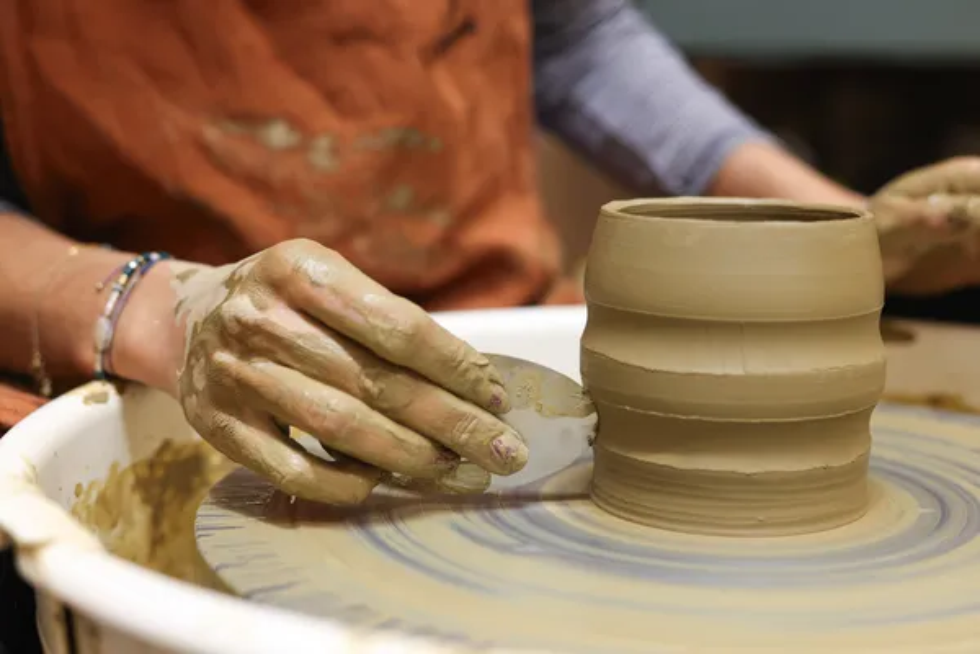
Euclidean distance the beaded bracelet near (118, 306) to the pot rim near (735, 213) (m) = 0.27
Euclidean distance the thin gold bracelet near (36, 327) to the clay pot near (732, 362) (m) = 0.33
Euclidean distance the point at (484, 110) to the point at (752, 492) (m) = 0.41
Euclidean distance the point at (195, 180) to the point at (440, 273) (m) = 0.16
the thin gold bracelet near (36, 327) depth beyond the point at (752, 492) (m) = 0.15
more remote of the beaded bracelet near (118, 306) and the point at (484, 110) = point at (484, 110)
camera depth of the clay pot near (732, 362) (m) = 0.62
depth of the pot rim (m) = 0.70
